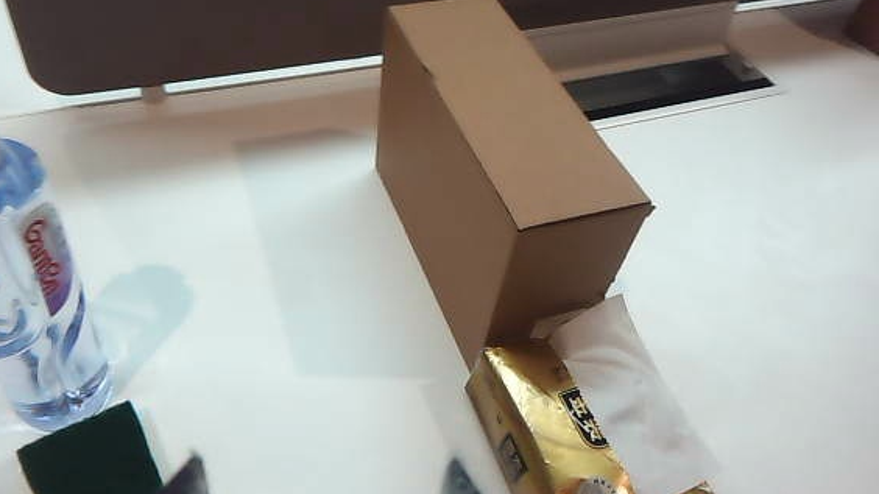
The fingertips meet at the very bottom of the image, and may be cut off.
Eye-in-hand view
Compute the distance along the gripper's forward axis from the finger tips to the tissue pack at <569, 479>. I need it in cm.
Approximately 22.5 centimeters.

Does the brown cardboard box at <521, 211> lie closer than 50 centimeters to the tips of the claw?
yep

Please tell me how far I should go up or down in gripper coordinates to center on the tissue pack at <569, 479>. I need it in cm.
It's 26.9 centimeters down.

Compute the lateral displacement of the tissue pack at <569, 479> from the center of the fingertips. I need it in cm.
Around 11.1 centimeters right.

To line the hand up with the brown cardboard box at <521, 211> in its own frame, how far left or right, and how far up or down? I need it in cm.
It's 8.0 centimeters right and 12.4 centimeters down.

